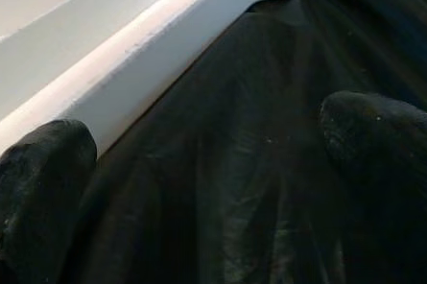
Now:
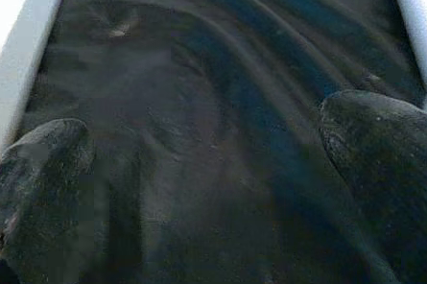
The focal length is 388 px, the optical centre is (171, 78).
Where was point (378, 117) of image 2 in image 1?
on the gripper
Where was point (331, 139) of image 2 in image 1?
on the gripper
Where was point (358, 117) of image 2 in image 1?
on the gripper
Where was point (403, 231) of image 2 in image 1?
on the gripper
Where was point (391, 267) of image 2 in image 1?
on the gripper
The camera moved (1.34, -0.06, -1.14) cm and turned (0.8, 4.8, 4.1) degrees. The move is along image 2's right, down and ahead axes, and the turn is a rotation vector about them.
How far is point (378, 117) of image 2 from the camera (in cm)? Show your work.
In image 1: it moves with the camera, so can't triangulate
Depth ≈ 7.9 cm
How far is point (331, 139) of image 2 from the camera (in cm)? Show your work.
In image 1: it moves with the camera, so can't triangulate
Depth ≈ 9.7 cm
